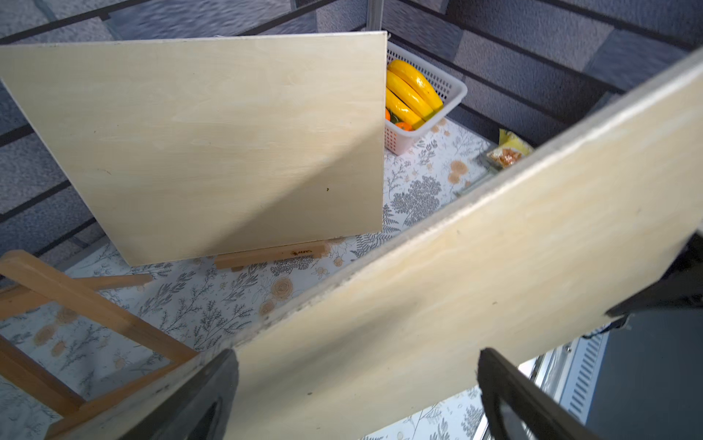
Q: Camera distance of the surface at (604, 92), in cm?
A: ~53.7 centimetres
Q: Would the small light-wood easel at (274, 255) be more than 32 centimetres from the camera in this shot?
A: yes
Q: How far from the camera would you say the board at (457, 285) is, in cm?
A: ~13.5 centimetres
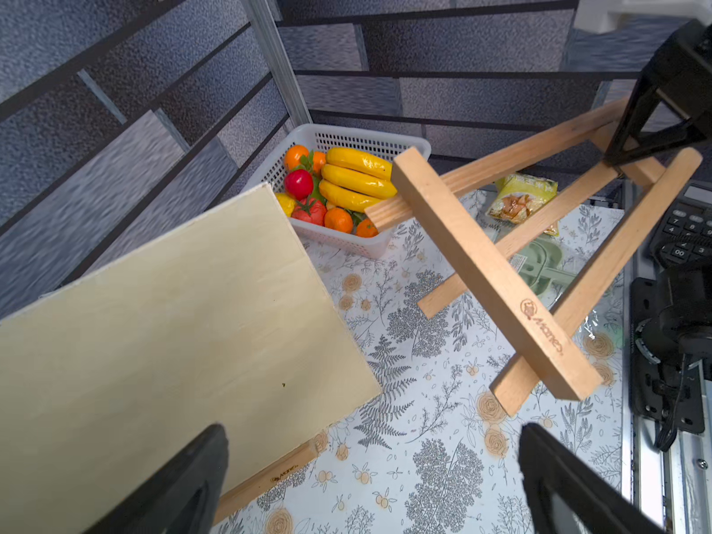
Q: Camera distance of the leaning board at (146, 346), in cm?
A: ~30.1 centimetres
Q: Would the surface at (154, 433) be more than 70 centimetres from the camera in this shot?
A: no
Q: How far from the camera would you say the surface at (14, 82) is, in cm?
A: ~38.2 centimetres
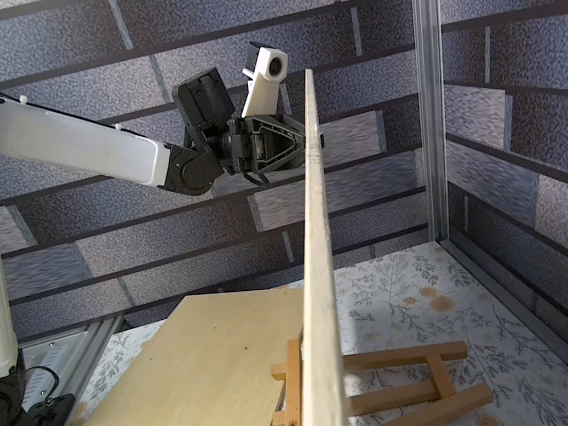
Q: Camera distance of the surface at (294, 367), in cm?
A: ~52.1 centimetres
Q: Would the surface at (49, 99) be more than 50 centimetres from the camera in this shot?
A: yes
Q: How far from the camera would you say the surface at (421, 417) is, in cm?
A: ~39.2 centimetres
